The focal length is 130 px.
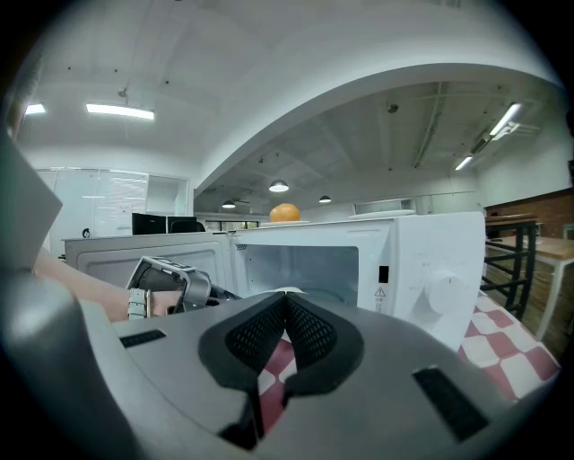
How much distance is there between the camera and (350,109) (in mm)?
1989

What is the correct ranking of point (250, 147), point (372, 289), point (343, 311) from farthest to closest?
point (250, 147)
point (372, 289)
point (343, 311)

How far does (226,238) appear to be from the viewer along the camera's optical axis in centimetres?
31.6

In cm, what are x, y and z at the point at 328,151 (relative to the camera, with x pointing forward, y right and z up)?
(340.2, 113.7, 215.3)

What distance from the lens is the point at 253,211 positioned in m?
6.176

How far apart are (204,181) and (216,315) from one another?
3.196 meters

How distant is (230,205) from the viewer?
16.866ft

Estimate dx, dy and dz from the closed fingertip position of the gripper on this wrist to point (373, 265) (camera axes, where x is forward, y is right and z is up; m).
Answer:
(0.046, 0.116, 0.006)

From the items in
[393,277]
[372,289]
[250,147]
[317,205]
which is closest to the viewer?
[393,277]

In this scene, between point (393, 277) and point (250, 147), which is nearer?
point (393, 277)

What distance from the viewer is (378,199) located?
4.426 metres

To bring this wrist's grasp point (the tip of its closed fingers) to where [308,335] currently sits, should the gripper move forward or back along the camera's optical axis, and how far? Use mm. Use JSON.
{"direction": "back", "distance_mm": 30}

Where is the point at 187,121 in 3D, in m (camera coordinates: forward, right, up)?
(1.767, -1.855, 1.976)

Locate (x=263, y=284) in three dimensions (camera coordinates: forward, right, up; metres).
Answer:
(0.416, -0.080, -0.181)

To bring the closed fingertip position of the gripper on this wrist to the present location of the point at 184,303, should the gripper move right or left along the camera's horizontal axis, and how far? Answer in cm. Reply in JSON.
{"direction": "left", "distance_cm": 9.7}

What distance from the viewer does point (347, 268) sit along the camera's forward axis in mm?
409

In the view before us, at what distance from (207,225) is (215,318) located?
6415mm

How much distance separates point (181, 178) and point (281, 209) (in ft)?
10.962

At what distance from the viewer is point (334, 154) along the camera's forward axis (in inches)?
138.28

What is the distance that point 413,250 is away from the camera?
102 millimetres

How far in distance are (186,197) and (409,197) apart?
676.6 centimetres

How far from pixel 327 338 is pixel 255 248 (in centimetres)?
35.3

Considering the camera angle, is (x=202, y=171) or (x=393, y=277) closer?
(x=393, y=277)

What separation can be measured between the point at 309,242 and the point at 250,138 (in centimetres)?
177.2

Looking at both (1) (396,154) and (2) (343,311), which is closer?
(2) (343,311)

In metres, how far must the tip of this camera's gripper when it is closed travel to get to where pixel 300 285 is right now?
0.412

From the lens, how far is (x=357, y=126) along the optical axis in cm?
240.3
